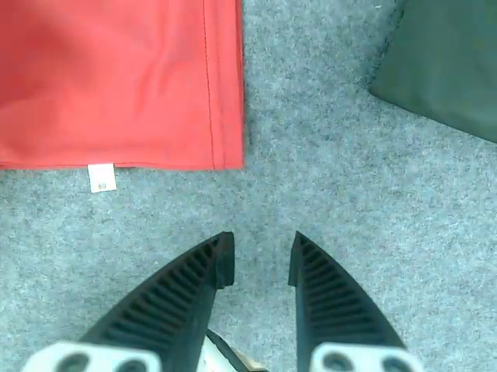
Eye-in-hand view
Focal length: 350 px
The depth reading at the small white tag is 22 centimetres.
